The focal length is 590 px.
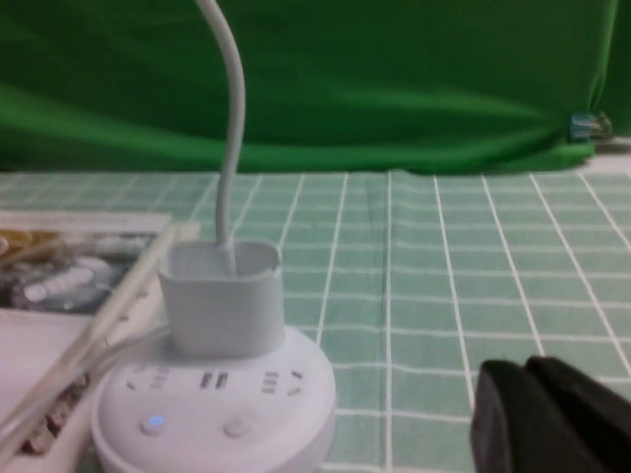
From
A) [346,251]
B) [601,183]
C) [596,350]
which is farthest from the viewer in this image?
[601,183]

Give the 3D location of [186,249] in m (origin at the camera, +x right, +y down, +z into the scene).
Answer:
(-0.078, 0.008, 0.356)

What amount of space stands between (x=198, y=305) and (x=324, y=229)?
234 millimetres

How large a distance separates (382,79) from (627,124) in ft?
0.933

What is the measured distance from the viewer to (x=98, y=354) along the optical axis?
1.233 ft

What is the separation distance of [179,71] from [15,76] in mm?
181

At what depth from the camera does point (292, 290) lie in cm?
46.7

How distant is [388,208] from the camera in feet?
1.928

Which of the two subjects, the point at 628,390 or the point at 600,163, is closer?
the point at 628,390

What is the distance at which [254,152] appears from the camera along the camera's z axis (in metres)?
0.676

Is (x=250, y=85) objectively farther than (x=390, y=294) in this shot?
Yes

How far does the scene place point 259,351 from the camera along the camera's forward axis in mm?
351

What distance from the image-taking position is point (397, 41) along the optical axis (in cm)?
61.9

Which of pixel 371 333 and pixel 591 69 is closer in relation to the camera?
pixel 371 333

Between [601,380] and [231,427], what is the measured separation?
0.758 feet

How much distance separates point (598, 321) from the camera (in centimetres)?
42.5

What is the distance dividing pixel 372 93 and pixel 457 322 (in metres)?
0.309

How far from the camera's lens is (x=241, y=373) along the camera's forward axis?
0.340 meters

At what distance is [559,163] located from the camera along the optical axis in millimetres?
653

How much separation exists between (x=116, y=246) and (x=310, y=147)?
0.934 ft

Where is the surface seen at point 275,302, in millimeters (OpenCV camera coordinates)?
(-23, 38, 342)

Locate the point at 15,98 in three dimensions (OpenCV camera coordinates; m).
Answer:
(-0.332, -0.153, 0.660)

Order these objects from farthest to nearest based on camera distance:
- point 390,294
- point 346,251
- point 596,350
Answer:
point 346,251 → point 390,294 → point 596,350
